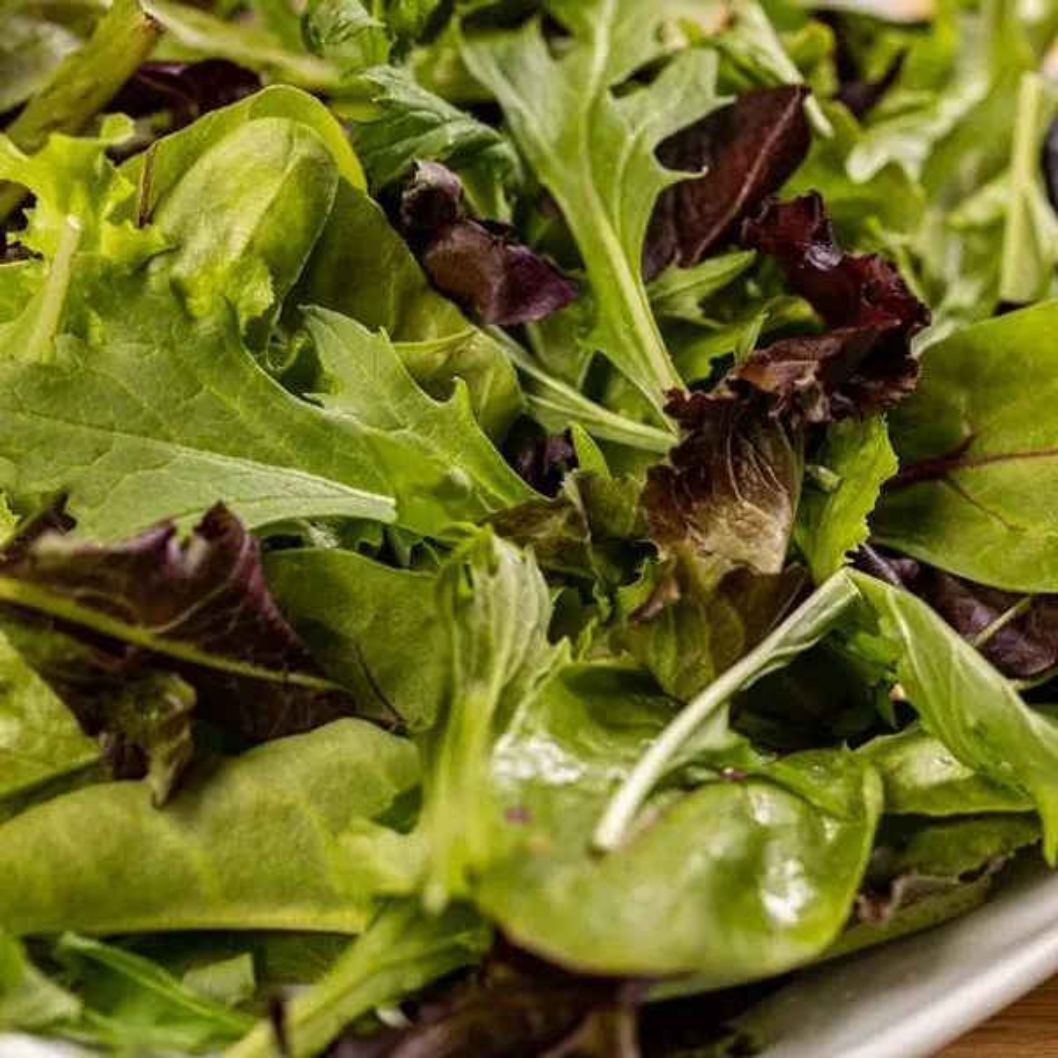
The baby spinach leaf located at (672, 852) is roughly 30 millimetres across.
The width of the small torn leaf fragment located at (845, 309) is 29 millimetres.
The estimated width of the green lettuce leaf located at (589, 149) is 31 millimetres.
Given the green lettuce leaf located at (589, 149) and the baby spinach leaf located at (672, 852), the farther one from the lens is the green lettuce leaf.
